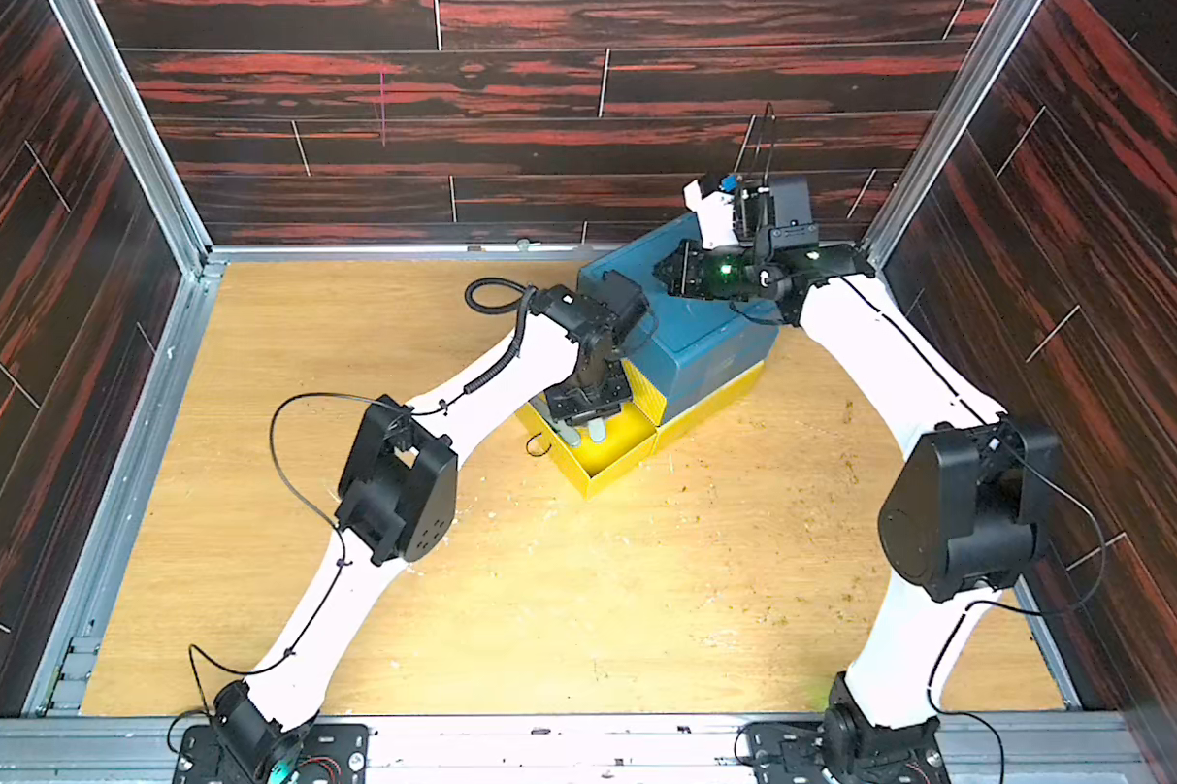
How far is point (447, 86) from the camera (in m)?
1.000
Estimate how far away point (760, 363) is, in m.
0.993
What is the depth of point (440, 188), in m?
1.155
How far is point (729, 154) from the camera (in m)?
1.104
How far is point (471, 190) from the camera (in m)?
1.170
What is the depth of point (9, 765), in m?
0.766
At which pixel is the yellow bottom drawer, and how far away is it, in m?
(631, 436), 0.994 m
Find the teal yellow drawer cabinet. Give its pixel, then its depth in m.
(695, 349), 0.825 m
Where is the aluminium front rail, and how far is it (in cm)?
(431, 778), 74.6 cm
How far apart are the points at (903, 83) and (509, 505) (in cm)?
81.3
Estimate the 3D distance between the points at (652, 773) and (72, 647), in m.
0.688
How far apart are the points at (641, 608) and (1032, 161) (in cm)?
73.9
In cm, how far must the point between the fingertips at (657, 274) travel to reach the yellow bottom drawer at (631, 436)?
23.6
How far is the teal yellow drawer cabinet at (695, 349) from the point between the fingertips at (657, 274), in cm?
13.0
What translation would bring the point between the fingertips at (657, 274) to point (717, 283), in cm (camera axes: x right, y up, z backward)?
4.0, -1.9, 12.2
